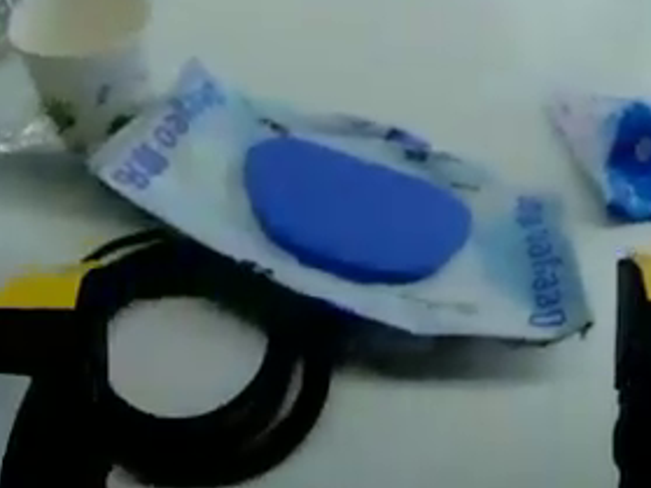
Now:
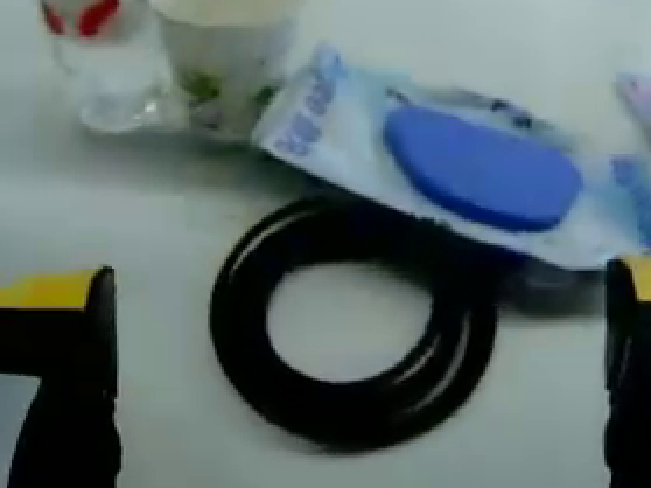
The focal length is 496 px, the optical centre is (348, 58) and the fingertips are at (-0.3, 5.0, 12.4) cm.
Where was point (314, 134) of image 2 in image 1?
[161, 165]
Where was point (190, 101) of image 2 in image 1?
[56, 126]
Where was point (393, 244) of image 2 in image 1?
[226, 285]
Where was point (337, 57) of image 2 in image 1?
[209, 82]
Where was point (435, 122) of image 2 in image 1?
[304, 155]
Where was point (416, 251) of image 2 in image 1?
[248, 295]
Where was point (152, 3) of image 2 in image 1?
[11, 32]
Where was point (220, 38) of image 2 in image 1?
[60, 68]
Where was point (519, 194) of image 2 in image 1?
[381, 241]
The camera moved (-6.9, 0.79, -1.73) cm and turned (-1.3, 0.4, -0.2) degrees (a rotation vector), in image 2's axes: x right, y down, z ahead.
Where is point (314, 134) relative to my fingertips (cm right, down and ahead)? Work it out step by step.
Match in image 1: (161, 165)
Lens distortion: too large to triangulate
Depth ≈ 22.1 cm
Right of the camera = (x − centre x) × depth ÷ focal length = (314 − 348) × 22.1 ÷ 496 = -1.5 cm
Down from the camera = (y − centre y) × depth ÷ focal length = (134 − 58) × 22.1 ÷ 496 = 3.4 cm
From the fingertips = (right, down, depth) − fingertips = (-1.5, 3.4, 22.1) − (-0.3, 5.0, 12.4) = (-1.2, -1.6, 9.7) cm
If I closed now, would that point be between the fingertips? no
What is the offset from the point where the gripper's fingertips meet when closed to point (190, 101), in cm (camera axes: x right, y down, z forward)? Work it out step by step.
Match in image 1: (56, 126)
Lens distortion: too large to triangulate
Depth ≈ 22.7 cm
Right of the camera ≈ -7.5 cm
Down from the camera ≈ 2.0 cm
From the fingertips = (right, down, depth) − fingertips = (-7.5, 2.0, 22.7) − (-0.3, 5.0, 12.4) = (-7.2, -3.0, 10.3) cm
If I closed now, would that point be between the fingertips? no
